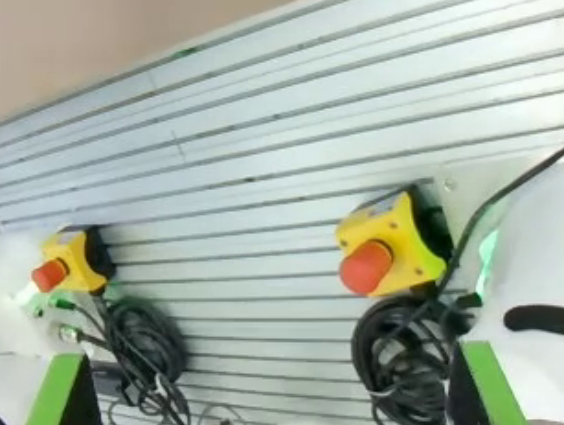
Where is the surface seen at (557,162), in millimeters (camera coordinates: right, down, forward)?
(225, -38, 514)

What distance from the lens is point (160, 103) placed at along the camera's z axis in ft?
2.392

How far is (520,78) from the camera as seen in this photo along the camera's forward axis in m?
0.511

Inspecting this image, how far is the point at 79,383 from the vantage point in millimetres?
128

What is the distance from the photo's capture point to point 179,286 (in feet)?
2.859

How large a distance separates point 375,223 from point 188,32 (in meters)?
0.235

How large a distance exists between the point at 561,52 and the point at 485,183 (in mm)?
136

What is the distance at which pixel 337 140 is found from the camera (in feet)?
2.084

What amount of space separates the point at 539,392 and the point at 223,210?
49.4 centimetres

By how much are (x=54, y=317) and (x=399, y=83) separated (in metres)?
0.650

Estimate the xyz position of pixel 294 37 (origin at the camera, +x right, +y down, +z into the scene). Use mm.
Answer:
(12, -160, 601)

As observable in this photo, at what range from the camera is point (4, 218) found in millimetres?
1025

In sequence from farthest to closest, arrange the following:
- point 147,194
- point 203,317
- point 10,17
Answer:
point 203,317 > point 147,194 > point 10,17

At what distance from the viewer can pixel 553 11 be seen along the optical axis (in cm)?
47.1

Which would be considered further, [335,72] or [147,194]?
[147,194]

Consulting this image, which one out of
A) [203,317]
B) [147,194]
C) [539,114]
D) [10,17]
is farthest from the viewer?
[203,317]

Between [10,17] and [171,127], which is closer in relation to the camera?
[10,17]

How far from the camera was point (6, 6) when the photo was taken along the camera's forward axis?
57.9 cm

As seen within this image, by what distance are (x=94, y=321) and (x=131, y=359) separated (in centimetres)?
7.9

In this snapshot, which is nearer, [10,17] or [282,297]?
[10,17]

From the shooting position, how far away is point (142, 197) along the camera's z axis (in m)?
0.823

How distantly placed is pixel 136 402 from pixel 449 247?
23.86 inches

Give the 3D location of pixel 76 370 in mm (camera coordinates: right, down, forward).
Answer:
(-41, 32, 128)
